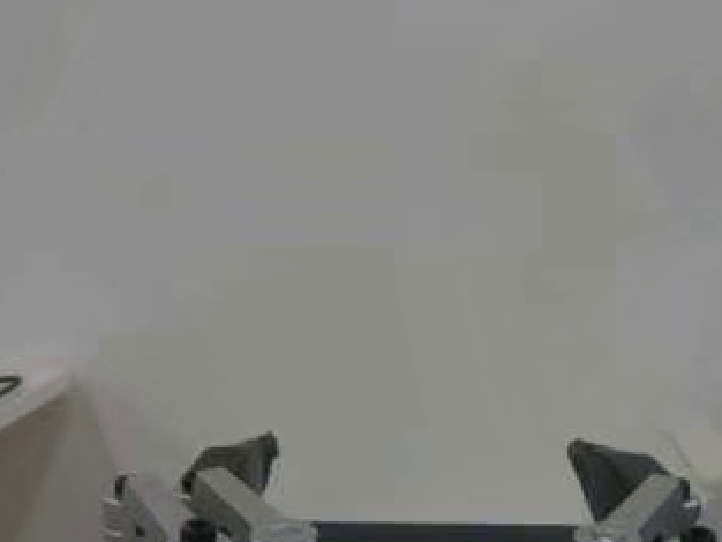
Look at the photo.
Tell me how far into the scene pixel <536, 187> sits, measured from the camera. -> 25.7 in.
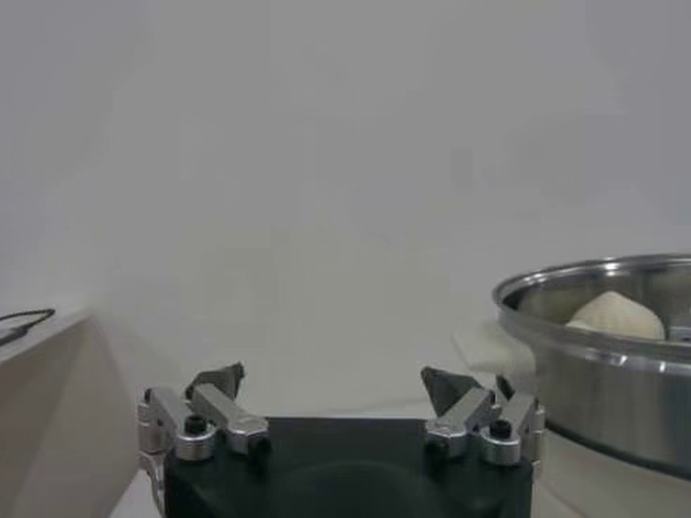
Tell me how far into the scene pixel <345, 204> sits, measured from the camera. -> 26.0 in.
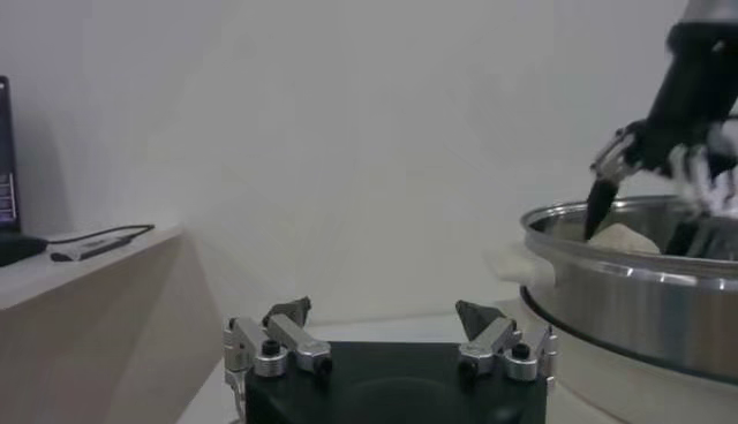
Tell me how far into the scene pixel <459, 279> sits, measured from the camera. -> 27.1 in.
